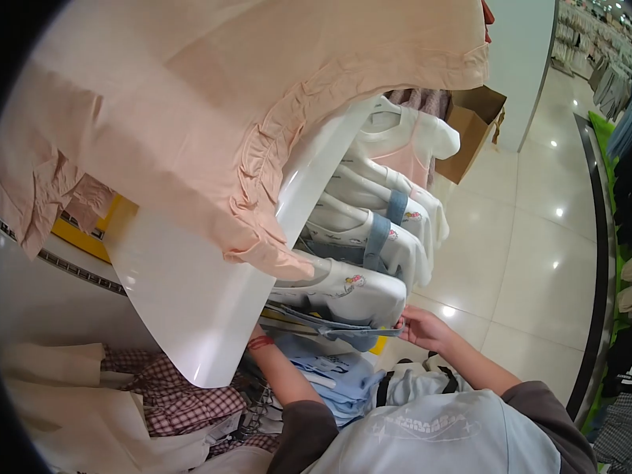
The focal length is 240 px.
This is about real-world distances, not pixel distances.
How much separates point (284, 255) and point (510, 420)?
0.294 metres

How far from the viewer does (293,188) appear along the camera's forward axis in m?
0.169

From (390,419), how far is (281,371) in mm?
216

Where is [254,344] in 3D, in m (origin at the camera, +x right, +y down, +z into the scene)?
(-0.120, 0.199, 0.416)

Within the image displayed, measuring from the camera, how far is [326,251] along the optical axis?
530mm

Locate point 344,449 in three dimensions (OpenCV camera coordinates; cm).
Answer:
(2.3, 25.1, 20.4)

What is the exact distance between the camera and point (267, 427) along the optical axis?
17.61 inches

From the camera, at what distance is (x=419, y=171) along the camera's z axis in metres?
0.609

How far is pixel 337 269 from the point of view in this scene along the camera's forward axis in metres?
0.352

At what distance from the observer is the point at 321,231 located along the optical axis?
476 millimetres

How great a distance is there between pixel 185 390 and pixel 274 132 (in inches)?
18.50

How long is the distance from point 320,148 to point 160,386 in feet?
1.523

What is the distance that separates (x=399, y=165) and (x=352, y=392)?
1.943ft

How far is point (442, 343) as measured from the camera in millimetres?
346

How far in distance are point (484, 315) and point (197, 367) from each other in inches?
54.25

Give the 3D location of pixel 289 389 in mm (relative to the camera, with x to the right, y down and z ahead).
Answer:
(-54, 265, 365)

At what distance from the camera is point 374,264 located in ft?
1.650

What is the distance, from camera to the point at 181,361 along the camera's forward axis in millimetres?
139
